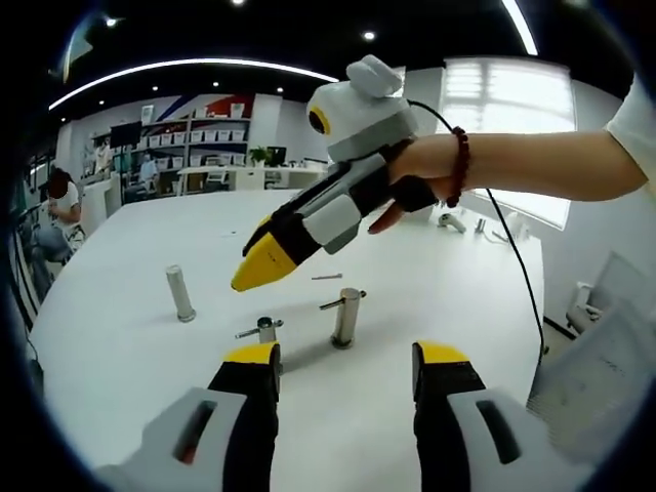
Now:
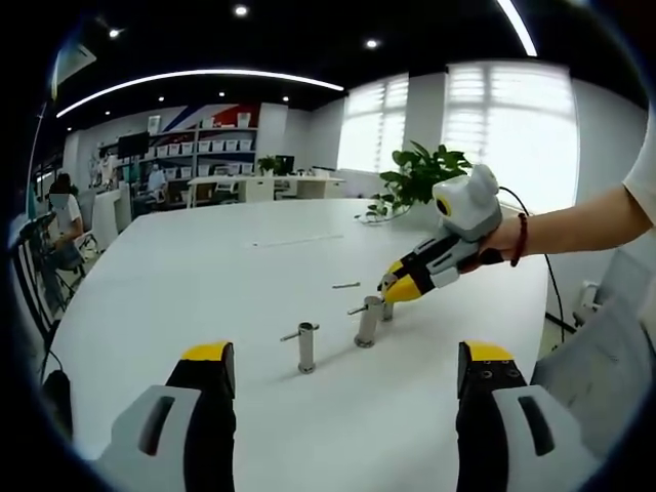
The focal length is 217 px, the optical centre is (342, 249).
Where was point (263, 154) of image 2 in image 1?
[255, 145]
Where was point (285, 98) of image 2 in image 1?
[279, 89]
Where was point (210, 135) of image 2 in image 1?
[203, 125]
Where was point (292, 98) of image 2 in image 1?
[286, 90]
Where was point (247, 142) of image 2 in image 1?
[240, 133]
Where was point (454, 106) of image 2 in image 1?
[450, 101]
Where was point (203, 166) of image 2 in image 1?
[195, 156]
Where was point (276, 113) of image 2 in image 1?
[269, 104]
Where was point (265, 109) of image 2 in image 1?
[259, 99]
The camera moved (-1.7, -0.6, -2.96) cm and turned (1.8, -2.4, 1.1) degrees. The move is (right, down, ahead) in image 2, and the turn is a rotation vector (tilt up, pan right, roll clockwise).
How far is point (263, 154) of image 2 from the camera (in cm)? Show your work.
Same point in image 1: (255, 145)
Lens distortion: too large to triangulate
Depth ≈ 463.8 cm
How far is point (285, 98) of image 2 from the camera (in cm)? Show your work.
Same point in image 1: (279, 89)
Lens distortion: too large to triangulate
Depth ≈ 437.0 cm
